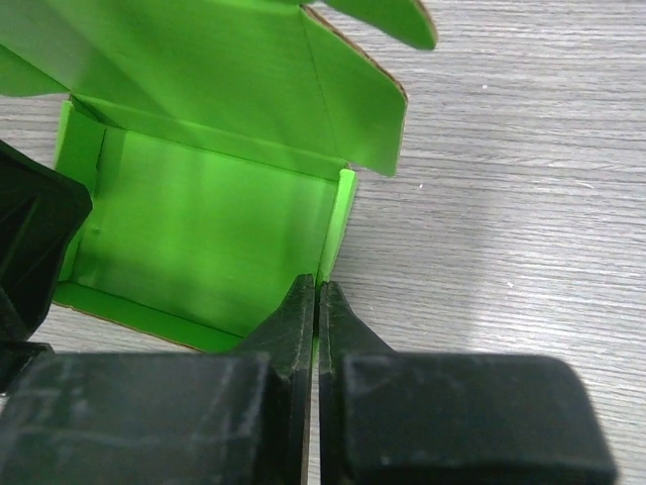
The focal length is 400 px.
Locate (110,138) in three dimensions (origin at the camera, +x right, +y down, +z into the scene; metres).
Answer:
(-0.098, -0.047, 0.180)

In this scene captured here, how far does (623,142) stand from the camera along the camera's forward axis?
0.154 meters

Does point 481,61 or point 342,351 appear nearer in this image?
point 342,351

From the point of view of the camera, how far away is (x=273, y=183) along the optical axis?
6.62 inches

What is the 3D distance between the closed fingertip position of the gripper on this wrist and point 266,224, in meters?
0.039

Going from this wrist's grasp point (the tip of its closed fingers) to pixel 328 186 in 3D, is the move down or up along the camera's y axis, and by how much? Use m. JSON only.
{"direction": "up", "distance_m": 0.041}

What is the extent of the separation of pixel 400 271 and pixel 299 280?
0.144 ft

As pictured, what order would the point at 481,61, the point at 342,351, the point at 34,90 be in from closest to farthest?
the point at 342,351
the point at 34,90
the point at 481,61

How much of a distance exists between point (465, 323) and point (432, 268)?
0.026 meters

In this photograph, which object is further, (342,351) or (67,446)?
(342,351)

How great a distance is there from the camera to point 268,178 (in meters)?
0.168

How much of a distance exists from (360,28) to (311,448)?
16.4 cm

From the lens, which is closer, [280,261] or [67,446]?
[67,446]

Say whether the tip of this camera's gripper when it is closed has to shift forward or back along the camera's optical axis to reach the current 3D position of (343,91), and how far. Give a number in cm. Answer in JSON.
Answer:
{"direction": "back", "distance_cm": 4.7}

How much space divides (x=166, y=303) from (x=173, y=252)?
23 mm

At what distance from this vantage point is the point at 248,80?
108 millimetres

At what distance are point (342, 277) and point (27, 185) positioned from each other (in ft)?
0.389

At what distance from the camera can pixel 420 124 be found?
6.50 inches

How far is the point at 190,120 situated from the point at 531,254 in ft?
0.465

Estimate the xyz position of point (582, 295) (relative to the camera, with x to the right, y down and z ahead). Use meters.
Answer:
(0.101, 0.021, 0.153)

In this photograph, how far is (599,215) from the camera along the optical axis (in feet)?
0.504

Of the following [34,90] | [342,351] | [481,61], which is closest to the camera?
[342,351]

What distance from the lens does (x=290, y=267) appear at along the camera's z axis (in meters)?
0.167

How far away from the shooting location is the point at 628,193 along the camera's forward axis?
153 mm

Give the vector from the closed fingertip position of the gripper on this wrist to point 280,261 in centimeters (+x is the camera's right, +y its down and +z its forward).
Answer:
(-1.6, -1.0, 1.8)

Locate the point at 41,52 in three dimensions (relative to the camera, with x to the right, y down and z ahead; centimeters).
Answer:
(-8.8, -5.9, 12.2)

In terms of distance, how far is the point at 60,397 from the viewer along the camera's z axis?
0.032 m
